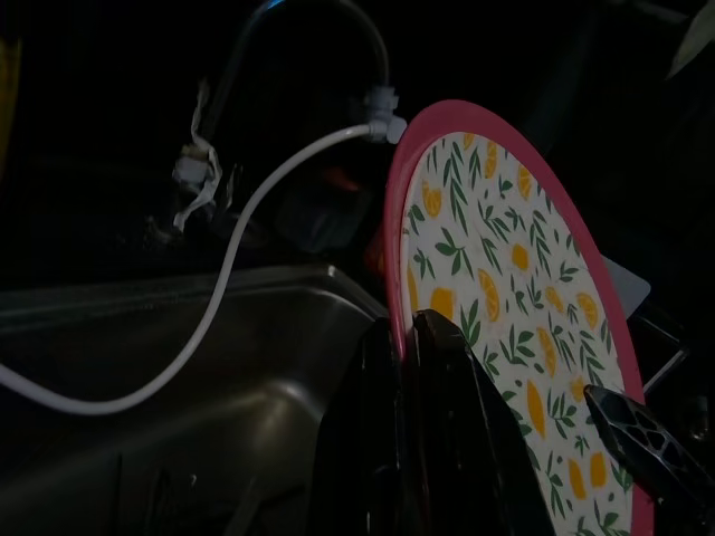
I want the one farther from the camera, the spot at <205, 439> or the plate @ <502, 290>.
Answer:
The spot at <205, 439>
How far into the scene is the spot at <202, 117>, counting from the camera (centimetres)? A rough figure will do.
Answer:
Approximately 44 cm
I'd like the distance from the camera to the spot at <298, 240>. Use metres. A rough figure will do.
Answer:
Approximately 0.65 m
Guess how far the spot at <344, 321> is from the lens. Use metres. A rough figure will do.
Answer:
Approximately 0.65 m
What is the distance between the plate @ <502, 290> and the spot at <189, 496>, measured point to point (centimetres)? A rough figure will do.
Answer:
Approximately 48 cm
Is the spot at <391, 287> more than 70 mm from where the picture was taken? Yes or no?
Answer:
Yes
